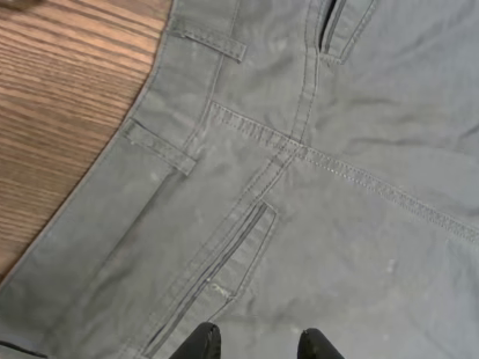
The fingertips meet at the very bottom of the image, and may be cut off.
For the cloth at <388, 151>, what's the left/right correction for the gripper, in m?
Relative to the jaws, the side-to-side position of the cloth at <388, 151> is 0.097 meters to the right.
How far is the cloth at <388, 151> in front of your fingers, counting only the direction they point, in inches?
The approach-axis offset between the TCP and the cloth at <388, 151> is 8.1 inches.
